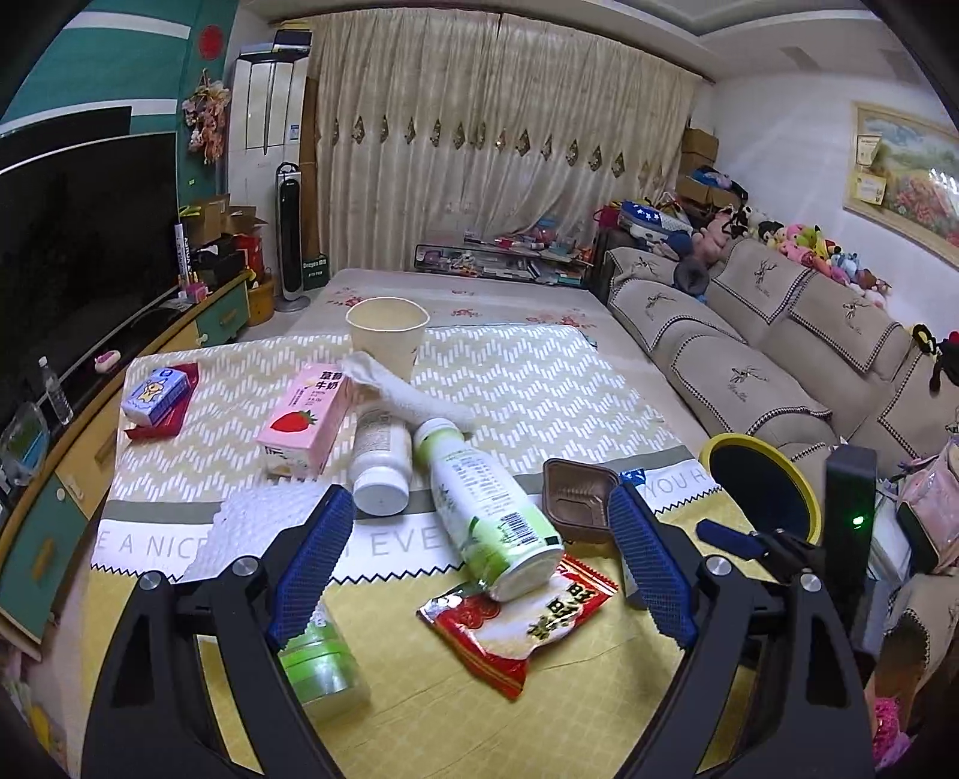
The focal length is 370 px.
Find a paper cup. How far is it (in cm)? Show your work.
Location: (387, 336)
Opposite edges: (348, 324), (421, 345)
Apparent size = √((421 − 348)² + (345 − 324)²) = 76 px
Actual size ≈ 7.2 cm
Distance from the camera = focal length × actual size / apparent size = 370 × 7.2 / 76 = 35.1 cm
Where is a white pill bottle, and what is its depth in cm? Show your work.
Location: (381, 462)
Opposite edges: (351, 459), (412, 469)
Apparent size = √((412 − 351)² + (469 − 459)²) = 62 px
Actual size ≈ 4.4 cm
Distance from the camera = focal length × actual size / apparent size = 370 × 4.4 / 62 = 26.3 cm
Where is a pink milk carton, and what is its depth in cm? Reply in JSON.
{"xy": [306, 417], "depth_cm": 27.8}
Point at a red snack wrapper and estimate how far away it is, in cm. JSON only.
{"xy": [522, 624], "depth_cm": 18.5}
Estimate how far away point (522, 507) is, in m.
0.217
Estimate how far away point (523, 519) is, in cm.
20.7
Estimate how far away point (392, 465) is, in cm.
25.0
